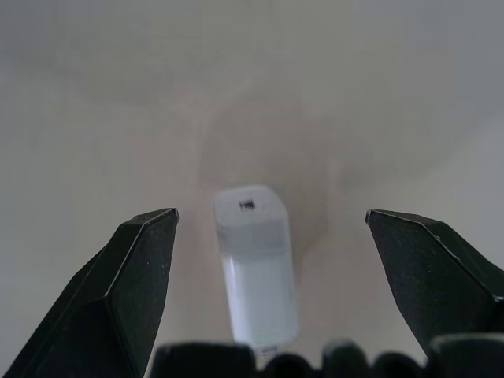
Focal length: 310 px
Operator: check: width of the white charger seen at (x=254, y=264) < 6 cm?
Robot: yes
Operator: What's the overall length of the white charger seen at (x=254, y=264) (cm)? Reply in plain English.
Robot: 6.0 cm.
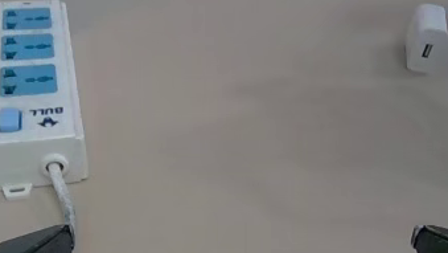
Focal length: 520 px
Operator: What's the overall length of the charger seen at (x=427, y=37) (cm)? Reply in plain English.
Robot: 5.4 cm.
